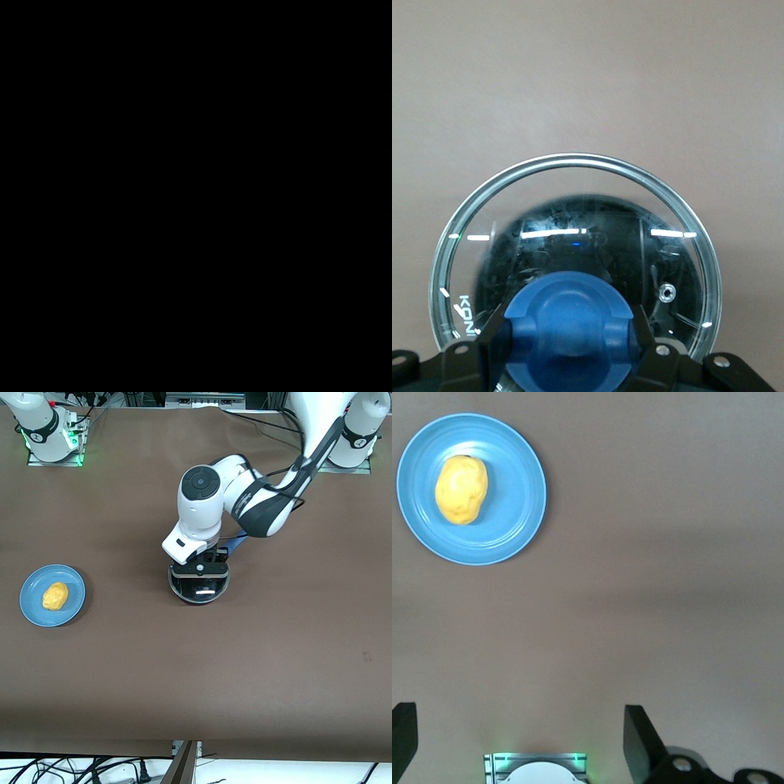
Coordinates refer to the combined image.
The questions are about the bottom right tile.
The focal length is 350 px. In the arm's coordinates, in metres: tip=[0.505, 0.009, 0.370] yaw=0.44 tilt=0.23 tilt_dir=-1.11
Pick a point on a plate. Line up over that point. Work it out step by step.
Plate: at (518, 508)
Going straight down, the gripper lands at: (535, 538)
Offset right in the picture ≈ -0.023 m
Offset up in the picture ≈ 0.044 m
Picture right, in the arm's axes = (cos(yaw), sin(yaw)) = (cos(0.44), sin(0.44)) = (0.905, 0.426)
Picture up, in the arm's axes = (-sin(yaw), cos(yaw)) = (-0.426, 0.905)
Move = offset right · picture right + offset up · picture up = -0.023 · (0.905, 0.426) + 0.044 · (-0.426, 0.905) = (-0.040, 0.030) m
Goal = tip + move = (0.505, 0.009) + (-0.040, 0.030) = (0.465, 0.039) m
Length of the move = √((-0.040)² + 0.030²) = 0.050 m
Lined up before moving (within 0.02 m)? 0.050 ≥ 0.02, so no
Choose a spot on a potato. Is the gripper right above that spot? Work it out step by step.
Potato: at (462, 490)
Going straight down, the gripper lands at: (535, 538)
Offset right in the picture ≈ -0.090 m
Offset up in the picture ≈ 0.074 m
Picture right, in the arm's axes = (cos(yaw), sin(yaw)) = (cos(0.44), sin(0.44)) = (0.905, 0.426)
Picture up, in the arm's axes = (-sin(yaw), cos(yaw)) = (-0.426, 0.905)
Move = offset right · picture right + offset up · picture up = -0.090 · (0.905, 0.426) + 0.074 · (-0.426, 0.905) = (-0.113, 0.029) m
Goal = tip + move = (0.505, 0.009) + (-0.113, 0.029) = (0.392, 0.038) m
Length of the move = √((-0.113)² + 0.029²) = 0.117 m
Lined up (within 0.02 m)? 0.117 ≥ 0.02, so no
